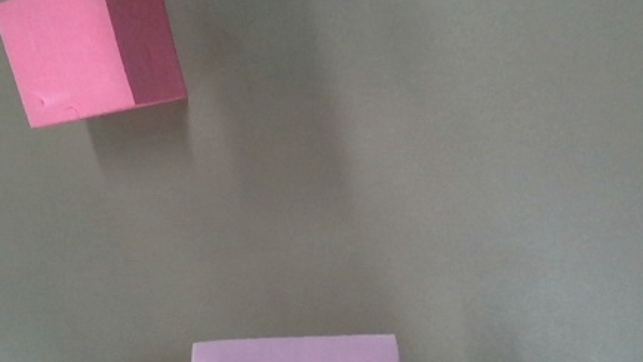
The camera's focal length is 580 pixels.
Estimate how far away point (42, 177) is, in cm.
35.5
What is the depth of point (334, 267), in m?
0.336
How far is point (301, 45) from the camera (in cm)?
30.7
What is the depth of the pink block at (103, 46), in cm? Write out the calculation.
Physical size ≈ 8.0 cm
Edges: (12, 69), (169, 30)
Size in the image = sqrt((169 - 12)^2 + (69 - 30)^2) = 162 px
Distance = focal length * physical size / size in the image = 580 * 8.0 / 162 = 28.6 cm
